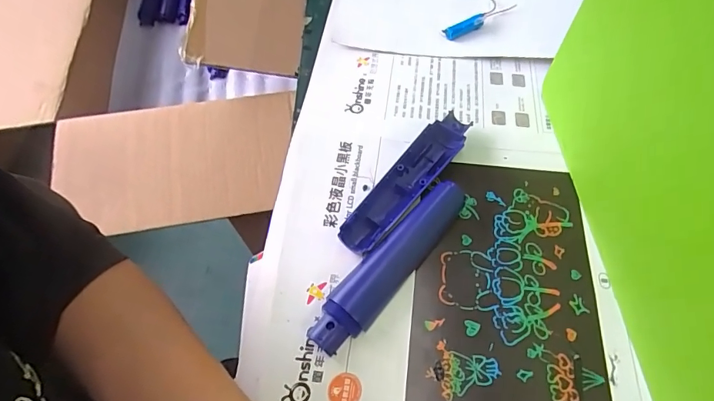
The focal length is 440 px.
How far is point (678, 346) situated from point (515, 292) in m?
0.402

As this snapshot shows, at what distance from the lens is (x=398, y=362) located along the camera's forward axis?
32.0cm

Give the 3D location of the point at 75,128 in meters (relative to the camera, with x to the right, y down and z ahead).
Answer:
(-0.361, -0.094, 0.610)

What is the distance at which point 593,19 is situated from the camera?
1.204ft

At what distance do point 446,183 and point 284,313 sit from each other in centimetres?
16.7

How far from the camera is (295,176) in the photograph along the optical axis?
40.5 centimetres

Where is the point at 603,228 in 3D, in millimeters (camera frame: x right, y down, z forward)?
(336, 38, 559)

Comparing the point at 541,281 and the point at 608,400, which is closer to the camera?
the point at 608,400

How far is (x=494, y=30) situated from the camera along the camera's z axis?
0.489 meters

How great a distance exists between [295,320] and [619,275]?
18.55 inches

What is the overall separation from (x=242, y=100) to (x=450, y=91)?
1.025 ft

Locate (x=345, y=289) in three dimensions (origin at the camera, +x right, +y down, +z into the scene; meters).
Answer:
(-0.007, 0.066, 0.330)

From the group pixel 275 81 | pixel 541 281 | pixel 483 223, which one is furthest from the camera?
pixel 275 81

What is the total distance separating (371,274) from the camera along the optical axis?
336 millimetres

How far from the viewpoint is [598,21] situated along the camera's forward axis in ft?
1.212

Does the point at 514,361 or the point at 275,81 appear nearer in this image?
the point at 514,361

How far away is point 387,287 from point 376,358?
5.1 centimetres

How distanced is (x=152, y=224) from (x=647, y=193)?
2.036 ft

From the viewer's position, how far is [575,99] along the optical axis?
0.453 m

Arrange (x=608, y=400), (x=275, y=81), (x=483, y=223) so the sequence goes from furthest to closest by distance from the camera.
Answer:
(x=275, y=81), (x=483, y=223), (x=608, y=400)

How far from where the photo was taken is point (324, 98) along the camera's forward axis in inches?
17.69

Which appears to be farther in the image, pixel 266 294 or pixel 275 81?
pixel 275 81

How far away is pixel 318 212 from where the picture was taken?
1.254 feet
